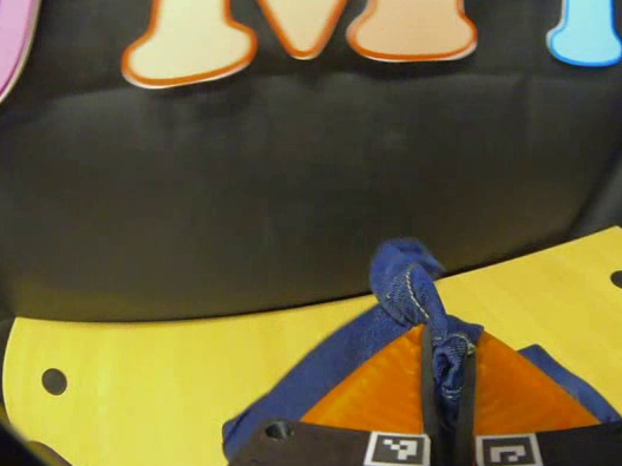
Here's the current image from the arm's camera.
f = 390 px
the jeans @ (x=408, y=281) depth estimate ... 0.17 metres
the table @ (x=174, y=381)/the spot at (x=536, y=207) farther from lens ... The spot at (x=536, y=207)
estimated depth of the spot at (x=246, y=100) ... 0.32 metres
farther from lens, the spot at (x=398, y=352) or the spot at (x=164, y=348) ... The spot at (x=164, y=348)
